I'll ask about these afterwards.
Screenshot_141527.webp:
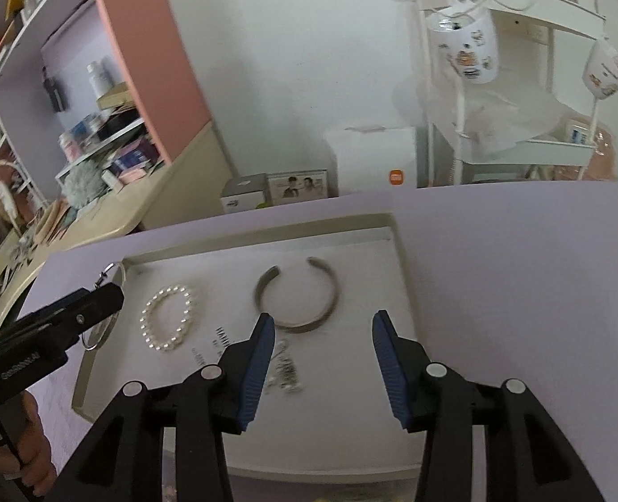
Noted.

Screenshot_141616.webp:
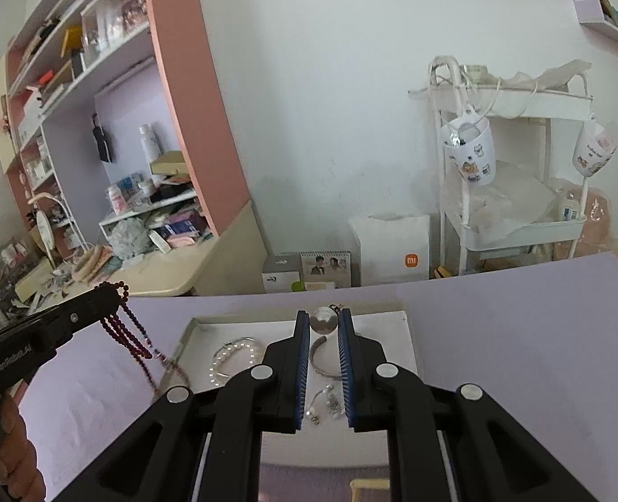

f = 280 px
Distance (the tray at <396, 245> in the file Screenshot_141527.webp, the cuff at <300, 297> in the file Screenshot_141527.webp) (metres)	0.084
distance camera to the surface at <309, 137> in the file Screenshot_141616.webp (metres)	0.729
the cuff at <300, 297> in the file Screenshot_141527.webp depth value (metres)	0.209
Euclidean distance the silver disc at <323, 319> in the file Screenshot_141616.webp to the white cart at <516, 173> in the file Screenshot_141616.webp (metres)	0.554
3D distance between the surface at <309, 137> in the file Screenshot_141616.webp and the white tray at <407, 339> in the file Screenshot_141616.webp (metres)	0.622
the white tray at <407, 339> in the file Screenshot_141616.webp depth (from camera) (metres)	0.280
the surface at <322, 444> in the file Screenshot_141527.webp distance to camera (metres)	0.134
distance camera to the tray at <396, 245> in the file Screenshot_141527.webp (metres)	0.206
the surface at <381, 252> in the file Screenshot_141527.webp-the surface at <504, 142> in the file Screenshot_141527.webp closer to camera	surface at <381, 252> in the file Screenshot_141527.webp
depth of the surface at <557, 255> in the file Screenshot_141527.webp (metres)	0.168
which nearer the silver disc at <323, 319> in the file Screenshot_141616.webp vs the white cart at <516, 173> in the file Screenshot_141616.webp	silver disc
